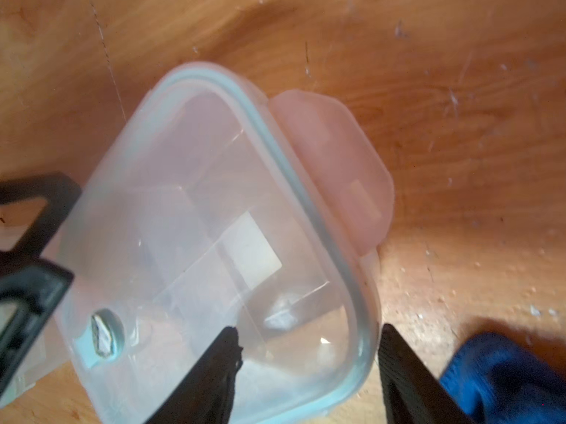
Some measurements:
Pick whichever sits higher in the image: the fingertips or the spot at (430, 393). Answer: the fingertips
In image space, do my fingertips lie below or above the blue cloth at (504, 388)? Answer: above
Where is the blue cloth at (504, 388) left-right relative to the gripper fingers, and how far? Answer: 8.8 cm to the right
